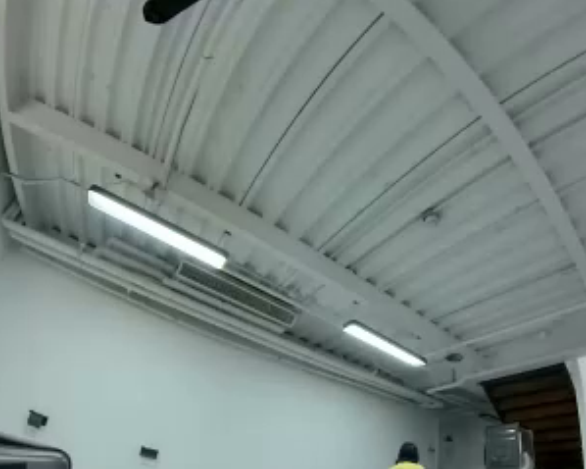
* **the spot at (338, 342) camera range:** 3.79 metres
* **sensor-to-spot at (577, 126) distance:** 1.26 metres
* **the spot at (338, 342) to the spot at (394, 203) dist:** 2.41 metres
